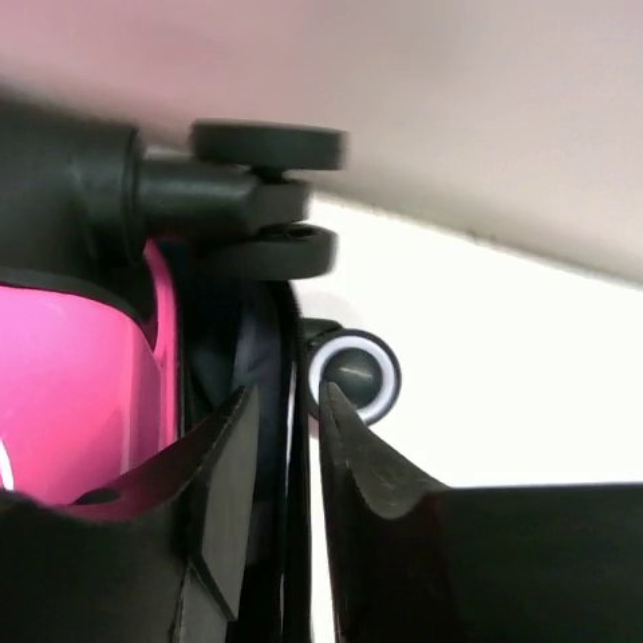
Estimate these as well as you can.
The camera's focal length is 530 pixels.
> Moving from the white-ringed wheel at (354, 375) to the luggage at (8, 362), does the horizontal pixel coordinate increase?
no
> Measuring horizontal pixel position from the image's left edge, is the luggage at (8, 362) nearer to that edge than the white-ringed wheel at (354, 375)?
yes
> Which would a tape measure from the camera show a smaller reading for, the white-ringed wheel at (354, 375) or the luggage at (8, 362)?
the luggage
